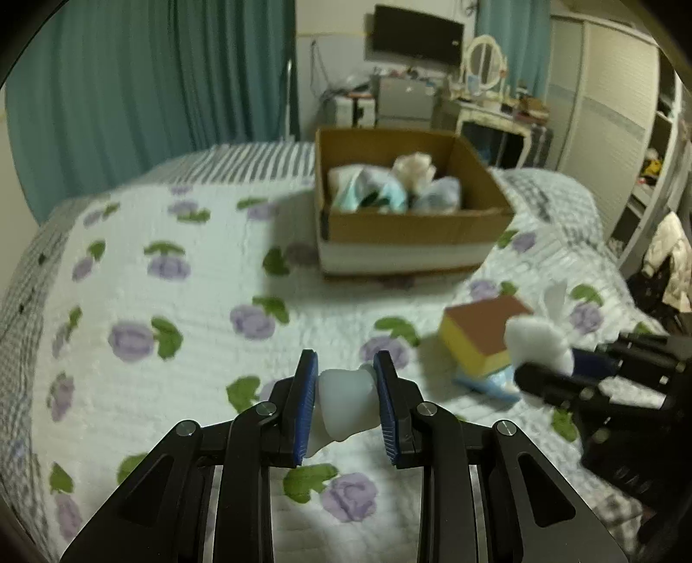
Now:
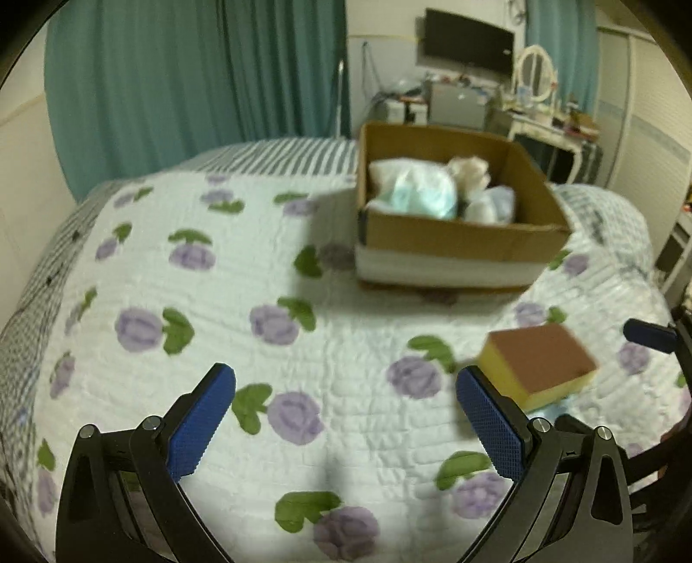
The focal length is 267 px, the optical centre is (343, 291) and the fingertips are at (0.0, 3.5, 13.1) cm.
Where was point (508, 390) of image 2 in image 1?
[467, 356]
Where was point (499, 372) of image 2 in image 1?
[456, 342]
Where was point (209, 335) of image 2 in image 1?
[197, 338]
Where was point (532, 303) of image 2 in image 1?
[484, 279]
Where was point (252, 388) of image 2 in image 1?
[242, 381]
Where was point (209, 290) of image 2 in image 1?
[189, 297]
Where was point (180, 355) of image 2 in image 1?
[174, 360]
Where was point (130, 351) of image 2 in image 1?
[128, 362]
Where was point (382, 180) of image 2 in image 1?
[338, 184]
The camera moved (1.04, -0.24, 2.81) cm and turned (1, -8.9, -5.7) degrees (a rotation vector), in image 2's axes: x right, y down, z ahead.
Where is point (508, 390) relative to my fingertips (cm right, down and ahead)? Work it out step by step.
Same point in image 1: (467, 356)
Lens distortion: too large to triangulate
Depth ≈ 15.6 cm
Right of the camera ≈ 11.9 cm
Down from the camera ≈ 7.1 cm
From the fingertips = (right, down, depth) - fingertips = (11.9, 7.1, 15.6) - (0.0, 3.5, 13.1) = (11.9, 3.6, 2.5) cm
Is that point where the fingertips would close? no
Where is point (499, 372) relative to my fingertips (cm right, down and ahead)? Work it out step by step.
Same point in image 1: (456, 342)
Lens distortion: too large to triangulate
Depth ≈ 16.9 cm
Right of the camera ≈ 11.7 cm
Down from the camera ≈ 6.1 cm
From the fingertips = (right, down, depth) - fingertips = (11.7, 6.1, 16.9) - (0.0, 3.5, 13.1) = (11.7, 2.6, 3.8) cm
Is that point where the fingertips would close? no
